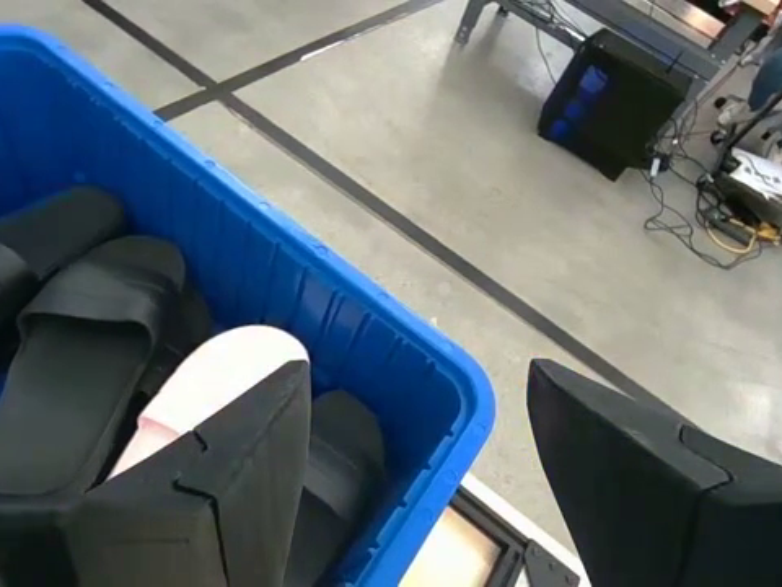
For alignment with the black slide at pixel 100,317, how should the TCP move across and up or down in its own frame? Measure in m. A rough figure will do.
Move 0.24 meters to the left and 0.11 meters down.
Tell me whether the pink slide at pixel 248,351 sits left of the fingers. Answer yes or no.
yes
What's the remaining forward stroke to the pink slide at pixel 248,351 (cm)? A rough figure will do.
The pink slide at pixel 248,351: 32 centimeters.
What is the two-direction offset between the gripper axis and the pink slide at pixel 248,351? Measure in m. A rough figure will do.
Aligning the claw with the pink slide at pixel 248,351 in the gripper's frame takes 0.13 meters to the left and 0.16 meters down.
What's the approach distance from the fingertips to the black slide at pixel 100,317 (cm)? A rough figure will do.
The black slide at pixel 100,317 is 30 centimeters ahead.
